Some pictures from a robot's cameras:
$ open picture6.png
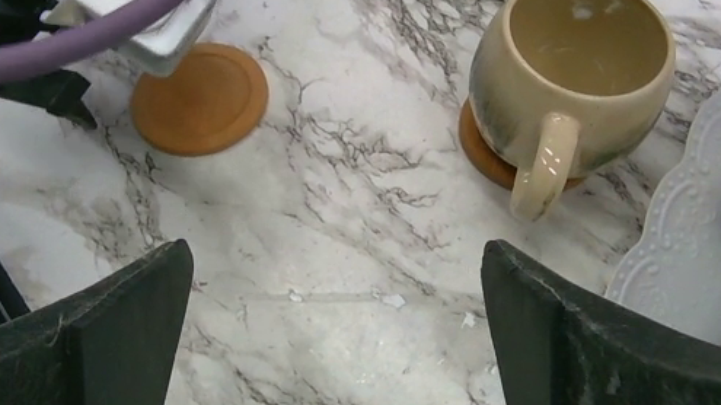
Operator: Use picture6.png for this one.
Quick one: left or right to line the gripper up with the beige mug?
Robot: right
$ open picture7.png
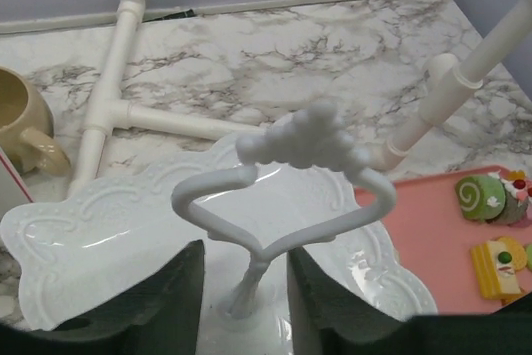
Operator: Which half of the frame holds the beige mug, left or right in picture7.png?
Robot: left
